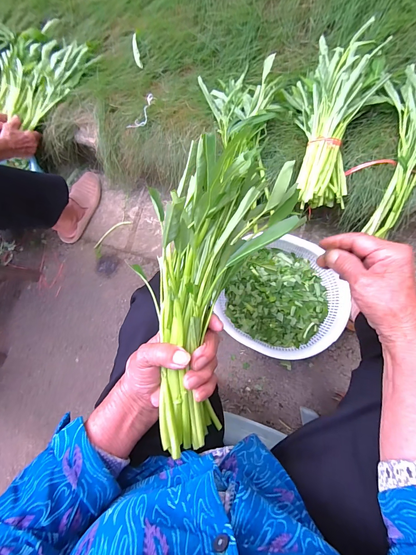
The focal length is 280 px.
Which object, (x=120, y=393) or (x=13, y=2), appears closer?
(x=120, y=393)

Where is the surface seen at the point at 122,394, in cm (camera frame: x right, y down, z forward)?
(-9.7, 13.2, 31.4)

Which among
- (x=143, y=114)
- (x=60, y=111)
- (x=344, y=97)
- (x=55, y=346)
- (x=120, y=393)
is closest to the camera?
(x=120, y=393)

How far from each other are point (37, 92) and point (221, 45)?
50.9 cm

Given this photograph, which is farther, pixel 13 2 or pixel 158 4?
pixel 13 2

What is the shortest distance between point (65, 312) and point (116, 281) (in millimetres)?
184

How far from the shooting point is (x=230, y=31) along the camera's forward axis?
2.394 feet

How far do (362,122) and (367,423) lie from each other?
0.624 metres

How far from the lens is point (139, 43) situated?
755 mm

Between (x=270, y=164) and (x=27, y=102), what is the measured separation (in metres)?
0.671

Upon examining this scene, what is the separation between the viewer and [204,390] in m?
0.295

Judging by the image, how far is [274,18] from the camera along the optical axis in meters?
0.726

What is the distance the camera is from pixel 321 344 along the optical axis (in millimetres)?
646

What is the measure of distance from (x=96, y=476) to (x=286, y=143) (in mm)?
683

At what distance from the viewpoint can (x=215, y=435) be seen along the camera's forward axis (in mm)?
412

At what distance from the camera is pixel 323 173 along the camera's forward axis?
0.578 meters

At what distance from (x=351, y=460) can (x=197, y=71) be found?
2.961 ft

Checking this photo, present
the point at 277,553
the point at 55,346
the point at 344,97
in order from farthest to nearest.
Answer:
the point at 55,346 > the point at 344,97 > the point at 277,553

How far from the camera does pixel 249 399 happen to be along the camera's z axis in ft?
2.402

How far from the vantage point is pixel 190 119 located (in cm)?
68.0

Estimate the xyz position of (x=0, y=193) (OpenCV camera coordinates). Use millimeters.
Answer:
(-410, -167, 547)

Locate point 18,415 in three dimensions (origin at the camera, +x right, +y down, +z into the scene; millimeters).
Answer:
(-567, 414, 831)
